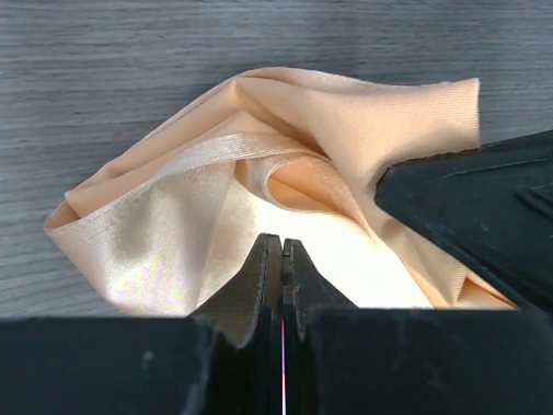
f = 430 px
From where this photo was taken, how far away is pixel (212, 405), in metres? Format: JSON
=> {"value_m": 0.037}
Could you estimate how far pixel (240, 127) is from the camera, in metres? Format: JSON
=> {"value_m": 0.138}
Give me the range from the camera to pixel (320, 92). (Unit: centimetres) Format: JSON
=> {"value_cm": 12.3}
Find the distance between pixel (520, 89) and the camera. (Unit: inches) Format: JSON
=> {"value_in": 7.9}
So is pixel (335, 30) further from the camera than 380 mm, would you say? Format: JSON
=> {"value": false}
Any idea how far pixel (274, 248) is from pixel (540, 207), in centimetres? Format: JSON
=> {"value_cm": 7.3}
